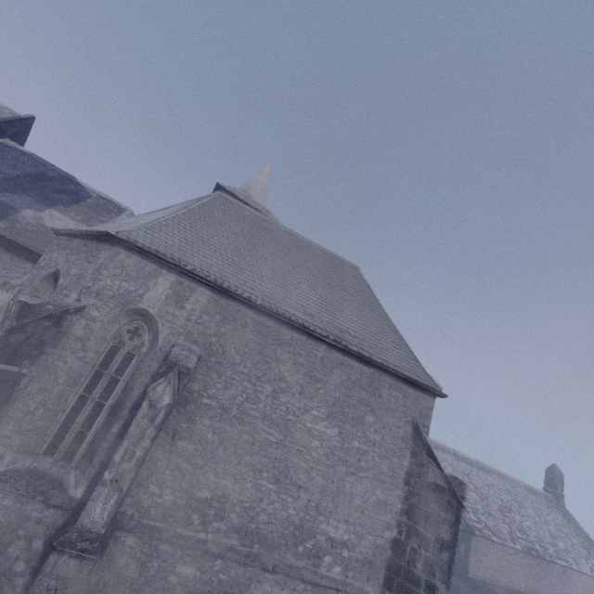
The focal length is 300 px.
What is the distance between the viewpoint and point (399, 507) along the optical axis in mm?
7809

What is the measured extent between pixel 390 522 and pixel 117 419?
281 inches

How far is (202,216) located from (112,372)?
5.68 meters

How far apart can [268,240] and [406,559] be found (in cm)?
1007

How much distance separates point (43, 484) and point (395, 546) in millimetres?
8061

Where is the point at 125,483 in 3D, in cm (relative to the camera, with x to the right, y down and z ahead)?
(-305, 332, 530)

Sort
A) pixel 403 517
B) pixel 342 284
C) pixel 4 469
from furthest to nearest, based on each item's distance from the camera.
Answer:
pixel 342 284
pixel 403 517
pixel 4 469

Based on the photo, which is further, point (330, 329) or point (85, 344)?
point (330, 329)

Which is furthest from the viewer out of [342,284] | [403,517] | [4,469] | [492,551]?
[492,551]

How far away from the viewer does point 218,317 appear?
25.3 ft

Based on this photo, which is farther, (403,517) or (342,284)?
(342,284)

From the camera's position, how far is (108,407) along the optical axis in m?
6.70

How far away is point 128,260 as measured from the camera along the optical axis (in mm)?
7426

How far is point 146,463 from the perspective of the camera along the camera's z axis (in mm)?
6434

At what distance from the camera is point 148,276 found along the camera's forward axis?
7.47m

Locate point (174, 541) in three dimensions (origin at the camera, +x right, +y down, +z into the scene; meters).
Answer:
(-2.51, 5.02, 6.10)

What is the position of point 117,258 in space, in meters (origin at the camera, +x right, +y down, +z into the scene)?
(-4.45, -0.95, 7.36)

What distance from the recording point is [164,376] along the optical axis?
5.91 metres

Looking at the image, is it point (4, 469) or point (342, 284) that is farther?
point (342, 284)

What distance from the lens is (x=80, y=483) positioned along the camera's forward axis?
19.8 ft

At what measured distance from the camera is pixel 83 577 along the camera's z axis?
4711 mm

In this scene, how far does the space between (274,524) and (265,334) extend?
440 centimetres

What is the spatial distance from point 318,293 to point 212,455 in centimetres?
562
